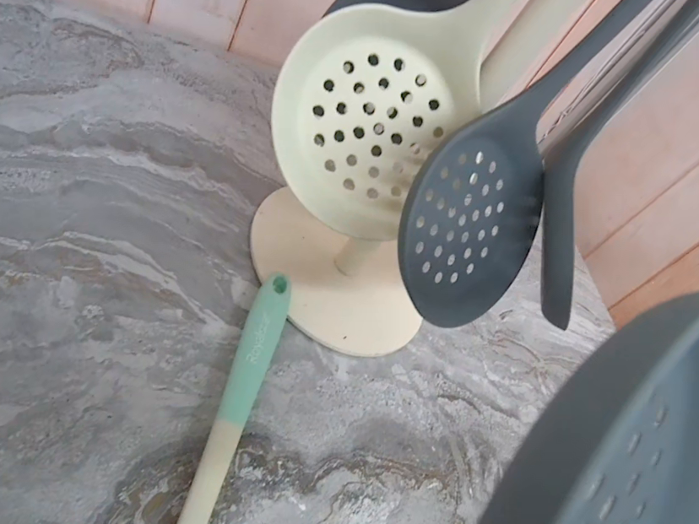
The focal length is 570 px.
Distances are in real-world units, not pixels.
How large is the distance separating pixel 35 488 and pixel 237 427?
0.084m

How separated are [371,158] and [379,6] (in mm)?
65

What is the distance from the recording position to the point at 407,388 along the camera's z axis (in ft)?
1.269

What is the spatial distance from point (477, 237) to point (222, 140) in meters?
0.219

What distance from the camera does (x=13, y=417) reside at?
10.74 inches

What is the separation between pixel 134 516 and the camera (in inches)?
10.61

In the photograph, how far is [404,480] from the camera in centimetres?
34.4

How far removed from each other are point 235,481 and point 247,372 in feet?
0.173

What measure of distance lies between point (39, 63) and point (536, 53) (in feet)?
0.982

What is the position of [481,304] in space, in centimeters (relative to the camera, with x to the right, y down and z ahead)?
(7.4, 2.2, 30.5)

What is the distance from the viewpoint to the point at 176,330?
0.331 metres

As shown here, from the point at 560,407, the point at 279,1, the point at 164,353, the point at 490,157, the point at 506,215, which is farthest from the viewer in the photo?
the point at 279,1

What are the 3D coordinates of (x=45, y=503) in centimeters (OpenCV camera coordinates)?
(-12.4, 9.6, 25.8)

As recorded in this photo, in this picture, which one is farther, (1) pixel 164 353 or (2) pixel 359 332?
(2) pixel 359 332

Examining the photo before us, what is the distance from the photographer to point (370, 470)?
338 mm

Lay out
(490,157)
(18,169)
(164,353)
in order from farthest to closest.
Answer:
1. (18,169)
2. (164,353)
3. (490,157)

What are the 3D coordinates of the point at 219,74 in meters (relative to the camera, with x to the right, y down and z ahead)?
(-0.093, -0.131, 0.469)

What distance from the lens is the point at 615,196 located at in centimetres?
65.1

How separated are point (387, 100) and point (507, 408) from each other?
0.818 feet

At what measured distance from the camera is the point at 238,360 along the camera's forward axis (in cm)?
32.3

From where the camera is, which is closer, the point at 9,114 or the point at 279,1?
the point at 9,114

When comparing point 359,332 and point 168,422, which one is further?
point 359,332

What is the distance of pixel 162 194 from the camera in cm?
38.0
